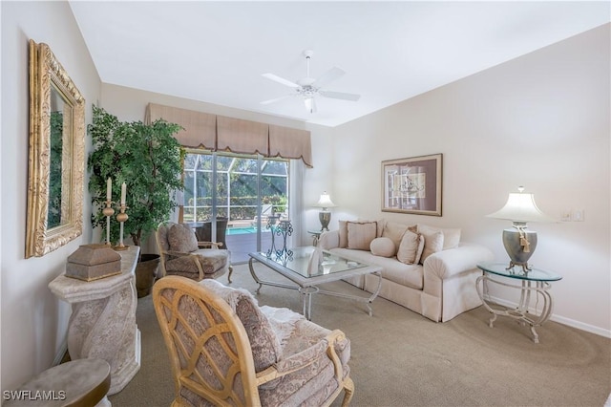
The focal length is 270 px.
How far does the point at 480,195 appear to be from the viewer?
336 centimetres

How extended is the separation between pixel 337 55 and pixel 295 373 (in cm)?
296

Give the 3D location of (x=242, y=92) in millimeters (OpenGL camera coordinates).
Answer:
(-950, 1664, -4020)

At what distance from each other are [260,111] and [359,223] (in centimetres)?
270

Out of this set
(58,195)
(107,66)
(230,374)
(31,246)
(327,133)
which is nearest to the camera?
(230,374)

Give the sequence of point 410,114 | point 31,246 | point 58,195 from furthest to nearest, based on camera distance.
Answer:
point 410,114 > point 58,195 > point 31,246

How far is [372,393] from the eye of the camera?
69.9 inches

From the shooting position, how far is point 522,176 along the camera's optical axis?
9.83 feet

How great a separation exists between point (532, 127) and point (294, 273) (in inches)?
118

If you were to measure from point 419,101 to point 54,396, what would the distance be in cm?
467

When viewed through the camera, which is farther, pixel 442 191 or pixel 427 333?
pixel 442 191

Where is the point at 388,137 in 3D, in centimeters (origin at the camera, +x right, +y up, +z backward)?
(142, 114, -461)

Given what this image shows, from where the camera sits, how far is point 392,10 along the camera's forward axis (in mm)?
2246

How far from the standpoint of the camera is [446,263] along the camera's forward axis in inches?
106

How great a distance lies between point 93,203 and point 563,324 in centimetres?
540

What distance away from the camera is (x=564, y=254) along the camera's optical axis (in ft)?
8.90

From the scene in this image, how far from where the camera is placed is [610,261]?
2.45m

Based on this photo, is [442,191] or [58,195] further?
[442,191]

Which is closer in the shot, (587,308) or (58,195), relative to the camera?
(58,195)

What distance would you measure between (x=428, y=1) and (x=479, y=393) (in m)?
2.89

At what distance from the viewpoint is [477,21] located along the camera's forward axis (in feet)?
7.80

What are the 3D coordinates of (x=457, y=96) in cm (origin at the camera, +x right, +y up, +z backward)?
(202, 143, -357)

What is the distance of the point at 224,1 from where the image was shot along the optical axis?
85.8 inches
